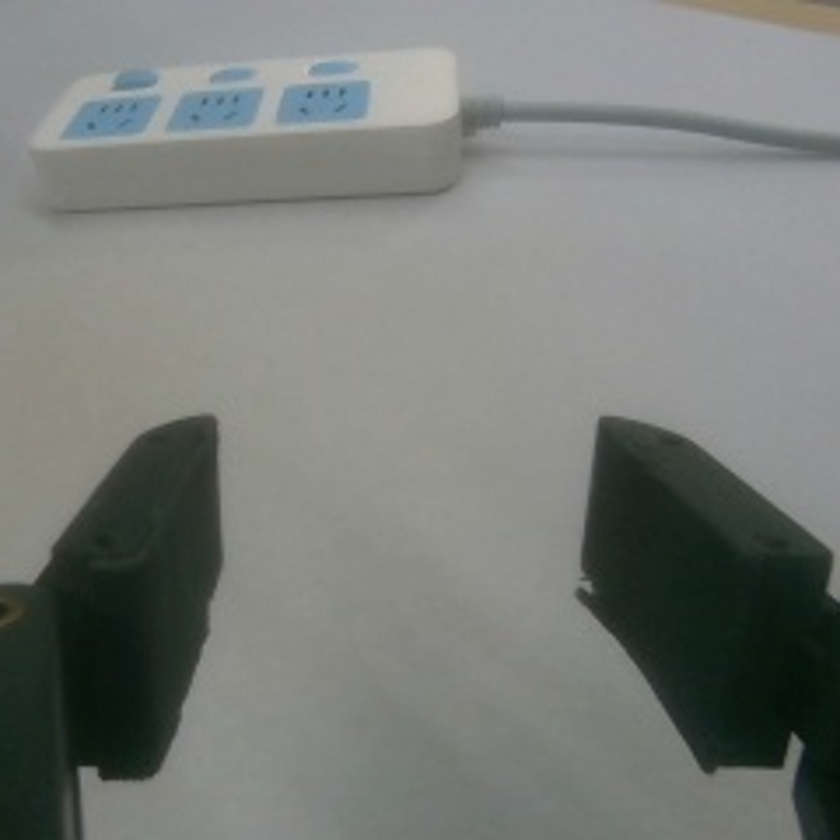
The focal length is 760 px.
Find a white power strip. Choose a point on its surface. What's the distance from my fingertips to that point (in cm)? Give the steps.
Where the fingertips would meet: pixel (398, 464), depth ≈ 11.2 cm
White power strip: pixel (337, 127), depth ≈ 27.3 cm
Ahead = object depth - fingertip depth = 27.3 - 11.2 = 16.1 cm
Right of the fingertips ≈ -0.9 cm
Down from the fingertips ≈ -11.1 cm
Distance = sqrt(ahead^2 + right^2 + down^2) = sqrt(16.1^2 + (-0.9)^2 + (-11.1)^2) = 19.6 cm
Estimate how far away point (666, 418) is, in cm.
20.5
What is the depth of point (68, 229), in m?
0.296
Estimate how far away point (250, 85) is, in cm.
30.1
